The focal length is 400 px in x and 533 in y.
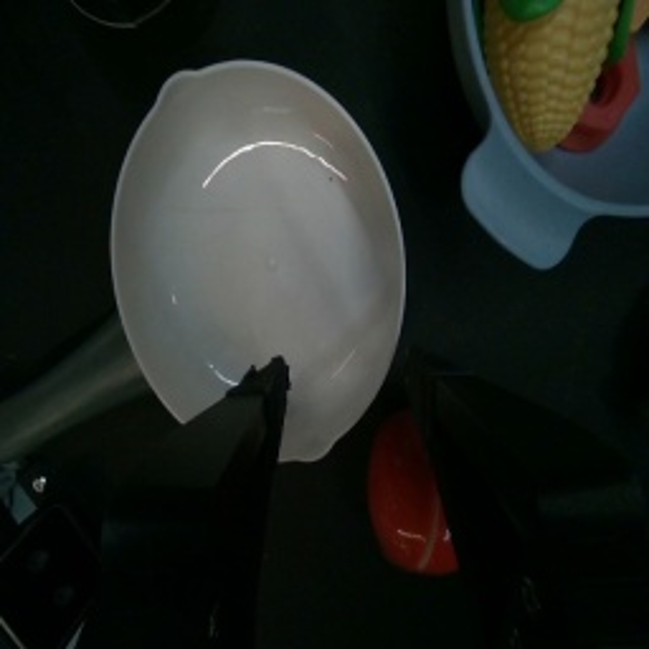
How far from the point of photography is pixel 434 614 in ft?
0.648

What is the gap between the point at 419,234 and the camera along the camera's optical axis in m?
0.166

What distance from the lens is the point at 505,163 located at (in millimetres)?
108

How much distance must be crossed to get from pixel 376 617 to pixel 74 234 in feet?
0.655

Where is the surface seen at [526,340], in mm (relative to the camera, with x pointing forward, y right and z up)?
(170, 85, -6)

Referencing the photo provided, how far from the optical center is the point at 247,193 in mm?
158

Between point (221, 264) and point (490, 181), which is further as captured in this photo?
point (221, 264)

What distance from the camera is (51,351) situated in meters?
0.188

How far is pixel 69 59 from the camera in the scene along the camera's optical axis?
165mm

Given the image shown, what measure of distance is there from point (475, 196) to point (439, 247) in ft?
0.183

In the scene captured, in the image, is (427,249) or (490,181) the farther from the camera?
(427,249)

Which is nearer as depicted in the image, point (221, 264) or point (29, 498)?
point (221, 264)

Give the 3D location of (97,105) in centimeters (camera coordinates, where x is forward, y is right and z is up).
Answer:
(16.8, -9.7, 6.9)

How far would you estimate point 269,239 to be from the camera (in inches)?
6.32

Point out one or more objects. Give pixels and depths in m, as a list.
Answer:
- dark grey handle (67,394): 0.185 m
- pan (267,257): 0.162 m
- blue bowl (520,206): 0.110 m

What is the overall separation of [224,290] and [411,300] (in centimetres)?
7.9

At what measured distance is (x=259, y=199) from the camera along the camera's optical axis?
0.518 feet
